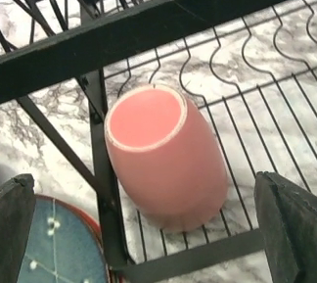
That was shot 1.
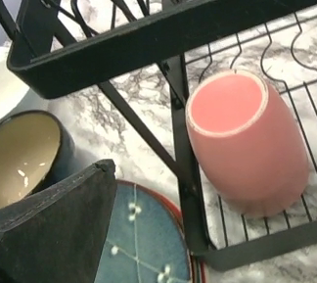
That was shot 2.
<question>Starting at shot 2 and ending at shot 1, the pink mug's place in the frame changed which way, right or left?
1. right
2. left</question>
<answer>2.</answer>
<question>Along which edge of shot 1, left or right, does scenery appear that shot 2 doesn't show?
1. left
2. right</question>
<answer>2.</answer>
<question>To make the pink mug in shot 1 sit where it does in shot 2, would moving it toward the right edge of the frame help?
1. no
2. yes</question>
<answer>2.</answer>
